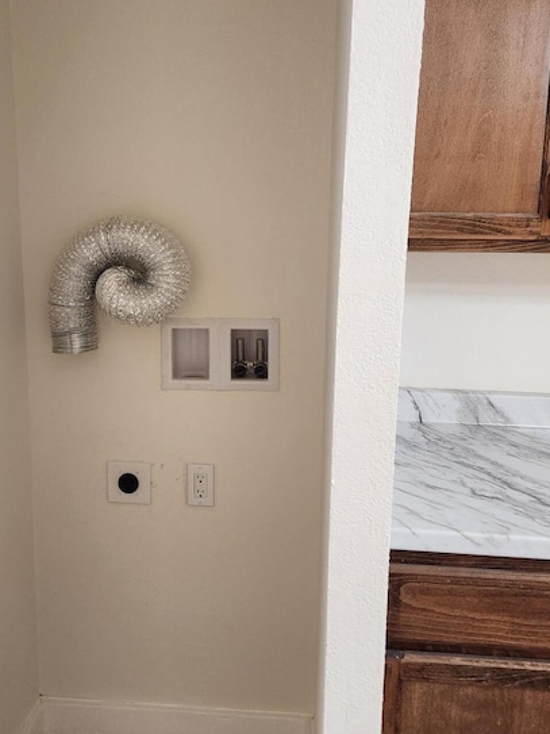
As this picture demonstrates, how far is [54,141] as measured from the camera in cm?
185

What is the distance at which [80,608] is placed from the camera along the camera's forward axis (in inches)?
83.3

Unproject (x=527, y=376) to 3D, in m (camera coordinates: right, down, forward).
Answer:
(0.66, 0.02, 1.90)

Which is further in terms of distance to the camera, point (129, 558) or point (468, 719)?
point (129, 558)

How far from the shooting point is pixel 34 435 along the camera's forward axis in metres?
2.02

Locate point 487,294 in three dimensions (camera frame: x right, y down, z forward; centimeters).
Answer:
(55, -19, 186)

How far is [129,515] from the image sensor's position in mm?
2048

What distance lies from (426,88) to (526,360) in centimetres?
78

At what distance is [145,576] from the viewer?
2083 millimetres

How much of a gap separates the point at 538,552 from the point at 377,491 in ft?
1.28

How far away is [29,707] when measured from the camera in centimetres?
208

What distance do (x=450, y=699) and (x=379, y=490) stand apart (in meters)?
0.53

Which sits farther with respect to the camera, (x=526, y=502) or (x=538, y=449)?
(x=538, y=449)

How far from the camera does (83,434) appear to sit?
6.59ft

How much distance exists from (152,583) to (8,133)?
1309mm

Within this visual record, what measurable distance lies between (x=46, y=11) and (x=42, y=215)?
0.52 meters

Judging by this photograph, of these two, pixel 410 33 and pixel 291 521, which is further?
pixel 291 521

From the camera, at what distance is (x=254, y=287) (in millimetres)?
1900

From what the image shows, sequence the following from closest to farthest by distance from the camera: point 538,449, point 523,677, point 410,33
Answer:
1. point 410,33
2. point 523,677
3. point 538,449

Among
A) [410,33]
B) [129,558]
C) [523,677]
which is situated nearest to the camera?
[410,33]

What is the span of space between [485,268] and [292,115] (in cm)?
64

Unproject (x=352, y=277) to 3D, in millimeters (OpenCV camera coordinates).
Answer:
(111, -130, 1031)

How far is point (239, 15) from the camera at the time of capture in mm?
1757
